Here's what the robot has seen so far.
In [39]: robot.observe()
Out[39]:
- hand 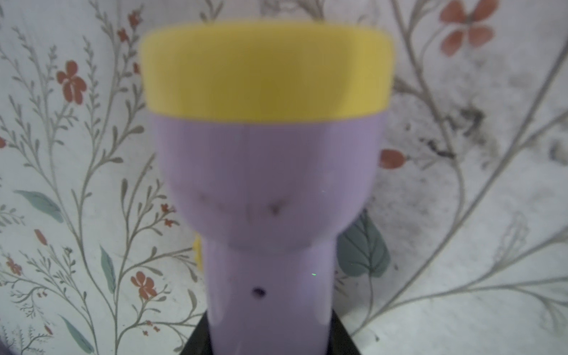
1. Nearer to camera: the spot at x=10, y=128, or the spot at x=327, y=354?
The spot at x=327, y=354, by the look of it.
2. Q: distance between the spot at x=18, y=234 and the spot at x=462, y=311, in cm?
About 22.1 cm.
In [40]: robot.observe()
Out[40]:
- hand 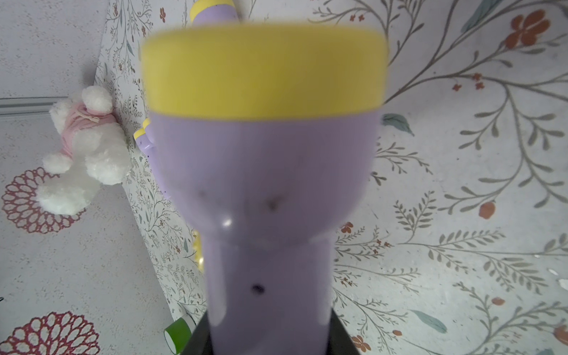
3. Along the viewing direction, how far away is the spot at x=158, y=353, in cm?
About 69.6 cm from the camera.
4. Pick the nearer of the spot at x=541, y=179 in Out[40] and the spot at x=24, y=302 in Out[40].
That's the spot at x=541, y=179 in Out[40].
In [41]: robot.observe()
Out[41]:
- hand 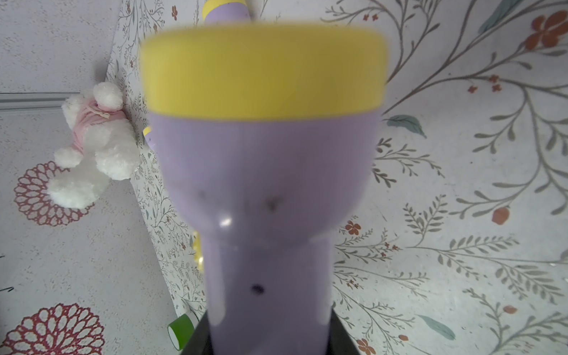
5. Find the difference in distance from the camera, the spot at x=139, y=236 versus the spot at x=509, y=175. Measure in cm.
About 58.3 cm further away.
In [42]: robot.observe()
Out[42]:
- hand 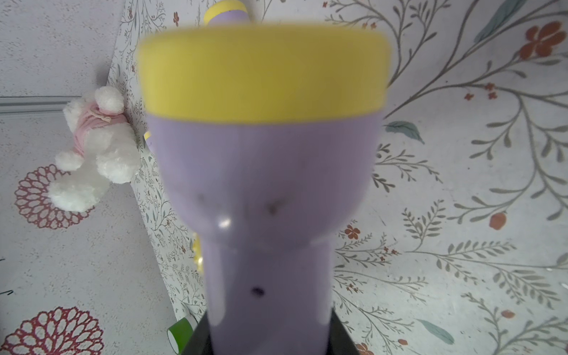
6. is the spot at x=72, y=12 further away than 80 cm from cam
no
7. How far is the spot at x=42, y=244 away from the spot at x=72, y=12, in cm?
Approximately 52.2 cm.
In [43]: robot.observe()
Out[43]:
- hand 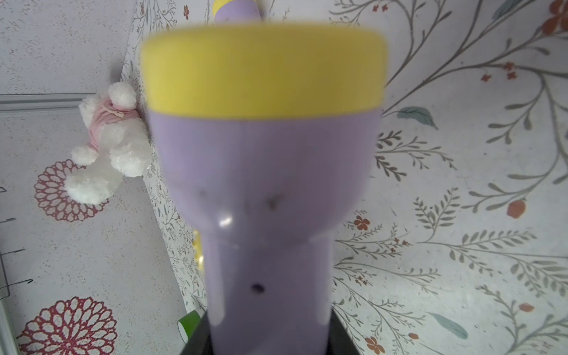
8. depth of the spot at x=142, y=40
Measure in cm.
Depth: 47.9 cm.
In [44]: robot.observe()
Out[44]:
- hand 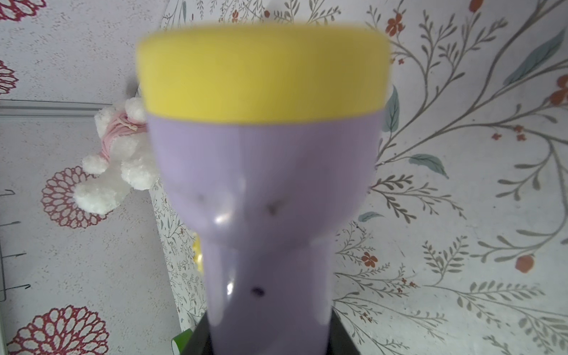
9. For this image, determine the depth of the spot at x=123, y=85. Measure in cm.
Somewhere near 66.6 cm.
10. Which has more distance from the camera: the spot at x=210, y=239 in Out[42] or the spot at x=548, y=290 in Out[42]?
Farther: the spot at x=548, y=290 in Out[42]
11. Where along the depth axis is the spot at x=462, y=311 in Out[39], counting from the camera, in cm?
The depth is 8.2 cm.
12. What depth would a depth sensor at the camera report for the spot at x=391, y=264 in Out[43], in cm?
The spot at x=391, y=264 in Out[43] sits about 21.5 cm away.
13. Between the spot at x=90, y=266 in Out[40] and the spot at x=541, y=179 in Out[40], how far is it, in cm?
That's roughly 87.7 cm.
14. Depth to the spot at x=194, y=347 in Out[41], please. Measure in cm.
Somewhere near 6.9 cm.
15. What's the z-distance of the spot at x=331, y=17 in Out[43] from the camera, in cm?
Roughly 20.4 cm.
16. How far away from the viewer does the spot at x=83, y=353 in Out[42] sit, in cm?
58.2 cm, roughly.
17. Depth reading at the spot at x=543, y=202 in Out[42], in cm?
It's roughly 14.6 cm from the lens.
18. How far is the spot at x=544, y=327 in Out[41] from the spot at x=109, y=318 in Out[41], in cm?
approx 85.5 cm
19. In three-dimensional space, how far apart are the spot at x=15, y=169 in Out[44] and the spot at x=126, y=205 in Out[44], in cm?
Close to 26.6 cm.
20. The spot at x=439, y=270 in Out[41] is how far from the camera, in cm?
It's roughly 18.8 cm from the lens.
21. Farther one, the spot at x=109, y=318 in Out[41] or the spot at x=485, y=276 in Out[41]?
Looks like the spot at x=109, y=318 in Out[41].
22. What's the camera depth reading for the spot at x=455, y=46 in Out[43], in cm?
The camera is 15.6 cm from the spot at x=455, y=46 in Out[43].
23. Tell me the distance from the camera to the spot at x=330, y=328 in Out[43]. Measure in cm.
Maybe 7.9 cm.
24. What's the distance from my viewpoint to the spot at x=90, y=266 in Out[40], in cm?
Approximately 63.7 cm.
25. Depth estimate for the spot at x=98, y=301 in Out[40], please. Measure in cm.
The spot at x=98, y=301 in Out[40] sits about 63.0 cm away.
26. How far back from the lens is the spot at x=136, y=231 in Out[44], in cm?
73.2 cm, roughly.
